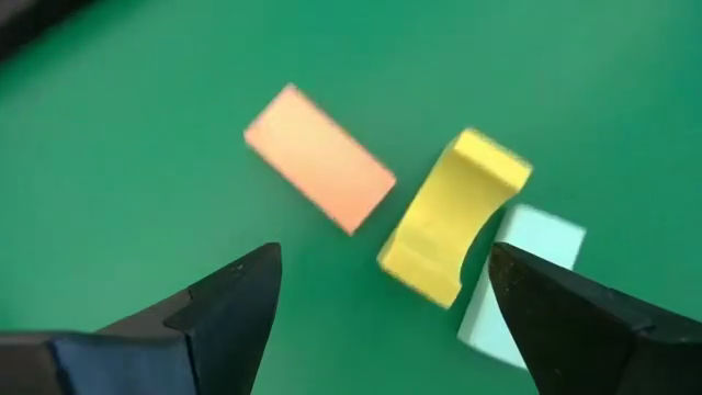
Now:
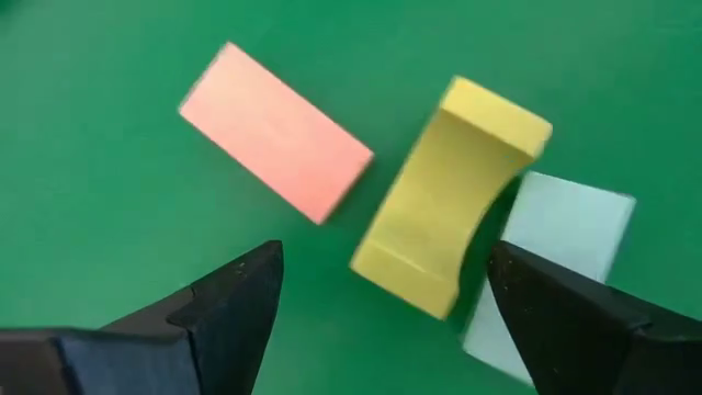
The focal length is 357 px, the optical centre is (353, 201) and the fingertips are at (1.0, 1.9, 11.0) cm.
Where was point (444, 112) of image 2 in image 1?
[454, 152]
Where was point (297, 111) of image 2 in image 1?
[340, 141]
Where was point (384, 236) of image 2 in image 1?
[405, 240]
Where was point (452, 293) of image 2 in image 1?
[455, 288]
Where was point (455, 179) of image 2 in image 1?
[463, 202]
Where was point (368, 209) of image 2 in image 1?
[388, 225]
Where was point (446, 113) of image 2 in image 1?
[456, 152]
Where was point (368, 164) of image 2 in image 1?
[392, 187]
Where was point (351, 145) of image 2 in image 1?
[380, 172]
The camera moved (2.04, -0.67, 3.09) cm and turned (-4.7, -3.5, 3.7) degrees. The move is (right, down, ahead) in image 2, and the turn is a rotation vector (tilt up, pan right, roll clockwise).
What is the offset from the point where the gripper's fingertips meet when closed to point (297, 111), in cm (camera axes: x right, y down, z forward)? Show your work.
Same point in image 1: (340, 141)
Lens distortion: small
Without the rotation = (340, 141) rotated by (4.7, 3.5, -3.7) degrees = (357, 111)
Disparity in x = 357 - 297 = 60 px
Pixels from centre = 357 - 353 = 4 px
Depth = (focal length × move right - pixels from centre × move ahead) / disparity = (357 × 2.04 - 4 × 3.09) / 60 = (728.28 - 12.36) / 60 = 715.92 / 60 = 11.9 cm
Right of the camera = (x - centre x) × depth / focal length = (297 - 353) × 11.9 / 357 = -1.9 cm
Down from the camera = (y - centre y) × depth / focal length = (111 - 201) × 11.9 / 357 = -3.0 cm
Offset = (right, down, depth) - fingertips = (-1.9, -3.0, 11.9) - (1.0, 1.9, 11.0) = (-2.9, -4.9, 0.9) cm
Is that point where the fingertips would close? no
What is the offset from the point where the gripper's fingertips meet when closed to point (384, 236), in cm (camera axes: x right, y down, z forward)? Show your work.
Same point in image 1: (405, 240)
Lens distortion: small
Without the rotation = (405, 240) rotated by (4.7, 3.5, -3.7) degrees = (429, 207)
Disparity in x = 429 - 384 = 45 px
Pixels from centre = 429 - 353 = 76 px
Depth = (focal length × move right - pixels from centre × move ahead) / disparity = (357 × 2.04 - 76 × 3.09) / 45 = (728.28 - 234.84) / 45 = 493.44 / 45 = 11.0 cm
Right of the camera = (x - centre x) × depth / focal length = (384 - 353) × 11.0 / 357 = 1.0 cm
Down from the camera = (y - centre y) × depth / focal length = (236 - 201) × 11.0 / 357 = 1.1 cm
Offset = (right, down, depth) - fingertips = (1.0, 1.1, 11.0) - (1.0, 1.9, 11.0) = (0.0, -0.8, 0.0) cm
Is that point where the fingertips would close? yes
